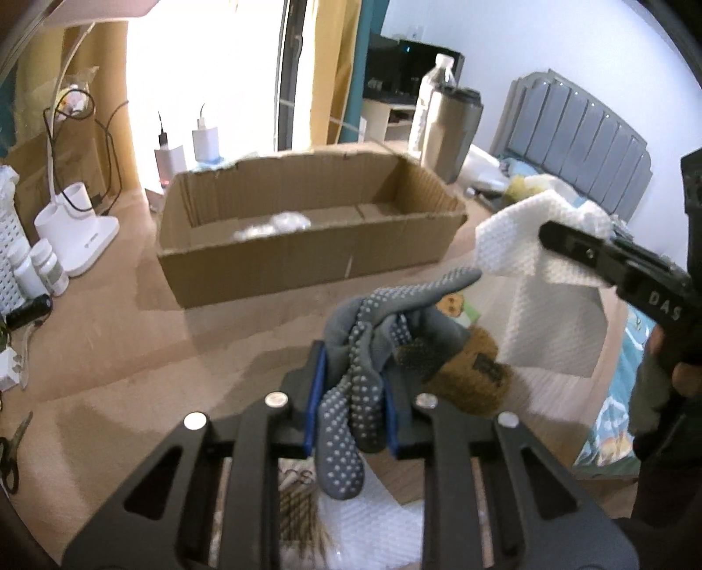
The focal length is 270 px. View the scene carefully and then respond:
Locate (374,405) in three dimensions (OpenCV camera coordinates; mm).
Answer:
(9, 42, 86)

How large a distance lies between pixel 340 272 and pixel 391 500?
177 mm

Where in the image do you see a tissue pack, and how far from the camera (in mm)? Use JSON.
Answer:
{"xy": [456, 307], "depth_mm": 199}

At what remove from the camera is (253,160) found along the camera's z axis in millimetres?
237

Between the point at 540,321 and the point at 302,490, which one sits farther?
the point at 540,321

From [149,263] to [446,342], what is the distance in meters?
0.275

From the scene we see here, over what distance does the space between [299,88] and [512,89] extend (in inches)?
61.91

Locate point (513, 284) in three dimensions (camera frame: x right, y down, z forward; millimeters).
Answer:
(188, 2, 266)

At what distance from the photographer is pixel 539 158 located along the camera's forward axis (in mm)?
1546

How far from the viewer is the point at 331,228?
177 millimetres

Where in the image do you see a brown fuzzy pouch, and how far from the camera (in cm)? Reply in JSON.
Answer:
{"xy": [472, 372], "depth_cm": 15.5}

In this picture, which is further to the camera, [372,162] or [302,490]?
[372,162]

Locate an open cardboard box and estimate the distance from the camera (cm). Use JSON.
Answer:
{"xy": [306, 236], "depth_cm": 17.5}

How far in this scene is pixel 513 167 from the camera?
1.378 m

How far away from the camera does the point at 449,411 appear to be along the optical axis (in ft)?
0.229

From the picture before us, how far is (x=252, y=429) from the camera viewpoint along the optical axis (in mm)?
63

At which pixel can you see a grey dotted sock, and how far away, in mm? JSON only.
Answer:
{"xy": [363, 350], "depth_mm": 103}

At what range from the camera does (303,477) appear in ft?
0.335

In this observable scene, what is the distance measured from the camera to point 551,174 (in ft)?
5.144

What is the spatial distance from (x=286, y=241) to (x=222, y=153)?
0.969 ft

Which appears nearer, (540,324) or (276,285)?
(540,324)
